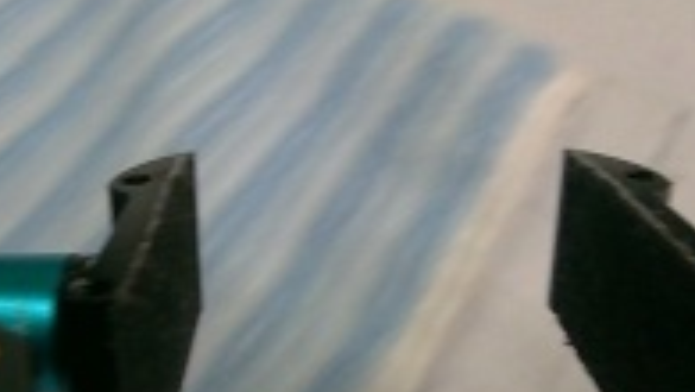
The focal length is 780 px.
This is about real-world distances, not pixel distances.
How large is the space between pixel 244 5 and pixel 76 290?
157 mm

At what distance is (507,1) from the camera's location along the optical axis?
8.74 inches

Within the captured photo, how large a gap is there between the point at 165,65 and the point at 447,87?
0.241ft

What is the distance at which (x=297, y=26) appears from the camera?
0.213m

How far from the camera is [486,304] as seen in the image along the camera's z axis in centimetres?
16.2

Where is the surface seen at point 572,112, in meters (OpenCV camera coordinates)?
(0.055, -0.021, 0.196)

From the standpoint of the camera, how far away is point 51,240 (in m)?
0.168

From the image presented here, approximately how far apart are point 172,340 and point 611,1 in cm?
18.1

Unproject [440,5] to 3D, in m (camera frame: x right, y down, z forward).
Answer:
(0.026, -0.054, 0.220)

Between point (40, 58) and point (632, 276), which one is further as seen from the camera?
point (40, 58)

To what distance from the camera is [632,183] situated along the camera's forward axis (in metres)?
0.091

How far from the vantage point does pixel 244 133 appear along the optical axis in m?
0.188

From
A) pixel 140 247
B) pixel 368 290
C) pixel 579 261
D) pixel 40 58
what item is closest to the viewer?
pixel 140 247

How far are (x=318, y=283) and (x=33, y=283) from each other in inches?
3.58

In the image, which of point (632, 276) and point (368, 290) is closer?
point (632, 276)

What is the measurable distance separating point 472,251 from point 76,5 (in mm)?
131

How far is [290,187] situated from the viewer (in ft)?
0.584

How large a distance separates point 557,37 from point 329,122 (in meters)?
0.070

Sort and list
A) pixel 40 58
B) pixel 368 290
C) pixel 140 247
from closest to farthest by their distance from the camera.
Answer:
pixel 140 247 < pixel 368 290 < pixel 40 58

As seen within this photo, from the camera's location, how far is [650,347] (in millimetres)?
81

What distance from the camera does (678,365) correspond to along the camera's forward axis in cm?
7.6

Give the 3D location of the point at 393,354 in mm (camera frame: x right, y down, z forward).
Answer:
(9, 31, 154)

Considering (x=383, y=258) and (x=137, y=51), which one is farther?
(x=137, y=51)
